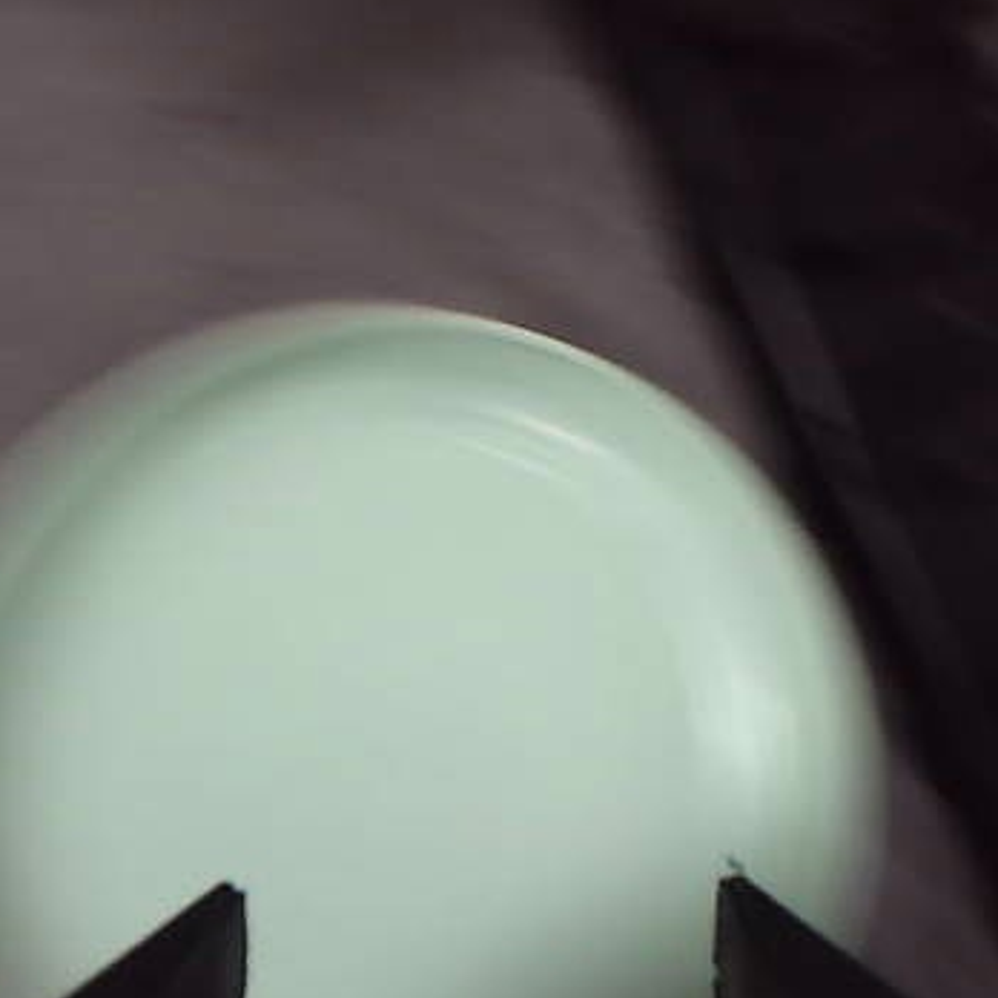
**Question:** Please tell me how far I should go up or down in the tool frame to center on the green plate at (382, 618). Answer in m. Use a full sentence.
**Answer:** The gripper should go 0.038 m down.

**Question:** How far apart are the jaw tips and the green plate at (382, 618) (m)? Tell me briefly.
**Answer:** Distance from the fingertips to the green plate: 0.184 m.

